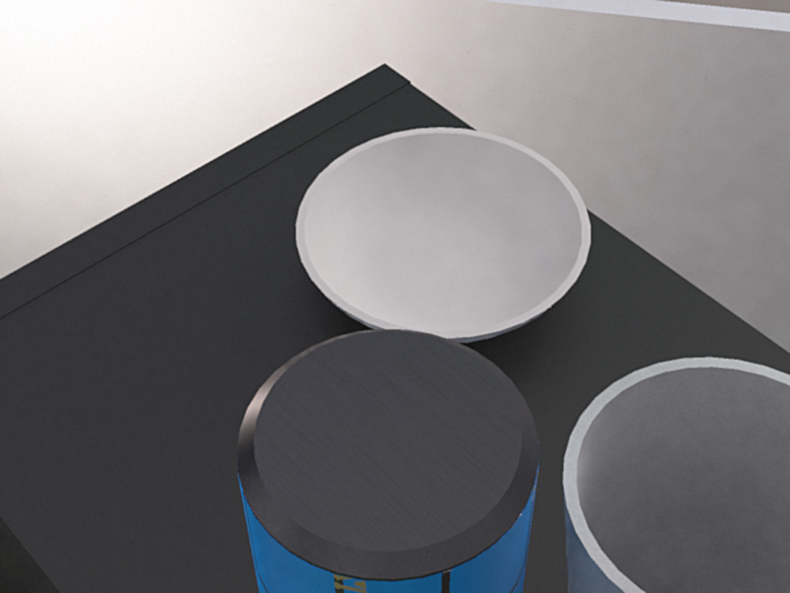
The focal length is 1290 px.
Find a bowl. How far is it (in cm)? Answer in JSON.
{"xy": [443, 233], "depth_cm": 48.3}
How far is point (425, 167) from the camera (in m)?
0.495
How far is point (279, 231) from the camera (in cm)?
49.1
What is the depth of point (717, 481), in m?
0.345
